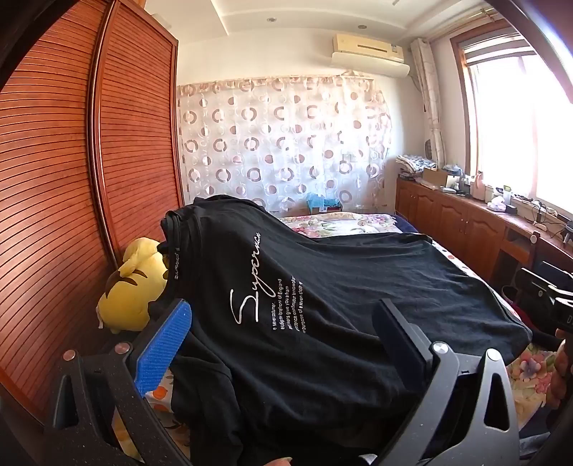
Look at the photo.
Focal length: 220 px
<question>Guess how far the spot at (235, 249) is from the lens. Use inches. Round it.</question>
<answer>The estimated depth of the spot at (235, 249) from the camera is 14 inches.</answer>
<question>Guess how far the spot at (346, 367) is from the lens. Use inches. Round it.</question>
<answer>The estimated depth of the spot at (346, 367) from the camera is 9 inches.</answer>
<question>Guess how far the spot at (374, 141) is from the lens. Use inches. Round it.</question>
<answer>The estimated depth of the spot at (374, 141) from the camera is 76 inches.</answer>
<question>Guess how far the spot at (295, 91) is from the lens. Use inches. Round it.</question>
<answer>The estimated depth of the spot at (295, 91) from the camera is 70 inches.</answer>
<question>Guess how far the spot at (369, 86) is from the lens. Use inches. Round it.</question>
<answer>The estimated depth of the spot at (369, 86) from the camera is 68 inches.</answer>
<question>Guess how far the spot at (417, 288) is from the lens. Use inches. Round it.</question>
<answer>The estimated depth of the spot at (417, 288) from the camera is 13 inches.</answer>
